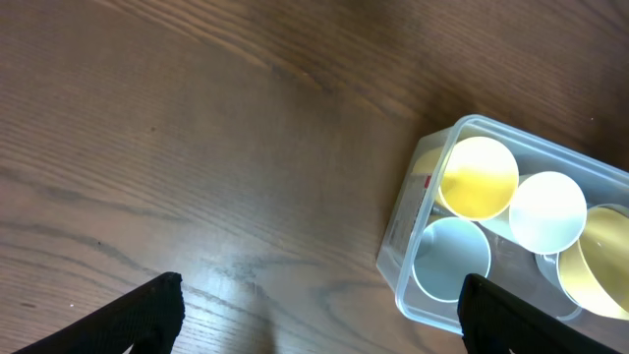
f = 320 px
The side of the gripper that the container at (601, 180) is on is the right.
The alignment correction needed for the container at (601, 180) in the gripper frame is 268 millimeters right and 61 millimeters down.
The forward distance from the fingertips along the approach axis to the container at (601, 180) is 196 millimeters.
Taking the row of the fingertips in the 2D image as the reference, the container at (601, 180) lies above it.
